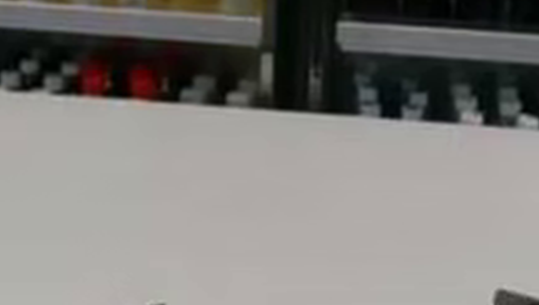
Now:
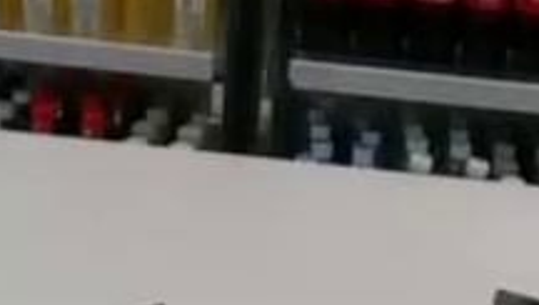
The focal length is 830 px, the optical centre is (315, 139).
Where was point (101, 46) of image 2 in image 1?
[147, 15]
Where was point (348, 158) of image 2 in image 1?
[396, 119]
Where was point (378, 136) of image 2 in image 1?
[425, 96]
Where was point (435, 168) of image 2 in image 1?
[485, 125]
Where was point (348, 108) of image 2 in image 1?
[395, 70]
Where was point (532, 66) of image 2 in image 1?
out of view
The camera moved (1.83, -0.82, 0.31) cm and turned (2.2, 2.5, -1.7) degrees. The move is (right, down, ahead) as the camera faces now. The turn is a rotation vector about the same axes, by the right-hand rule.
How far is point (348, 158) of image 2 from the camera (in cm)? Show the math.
Match in image 1: (396, 119)
Lens distortion: small
Without the rotation = (396, 119) rotated by (-2.2, -2.5, 1.7) degrees = (360, 153)
Disparity in x = 360 - 348 = 12 px
Pixels from centre = 360 - 315 = 45 px
Depth = (focal length * move right - pixels from centre * move ahead) / disparity = (830 * 1.83 - 45 * 0.31) / 12 = (1518.9 - 13.95) / 12 = 1504.95 / 12 = 125.4 cm
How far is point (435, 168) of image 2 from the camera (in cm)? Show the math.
Match in image 1: (485, 125)
Lens distortion: small
Without the rotation = (485, 125) rotated by (-2.2, -2.5, 1.7) degrees = (447, 161)
Disparity in x = 447 - 435 = 12 px
Pixels from centre = 447 - 315 = 132 px
Depth = (focal length * move right - pixels from centre * move ahead) / disparity = (830 * 1.83 - 132 * 0.31) / 12 = (1518.9 - 40.92) / 12 = 1477.98 / 12 = 123.2 cm
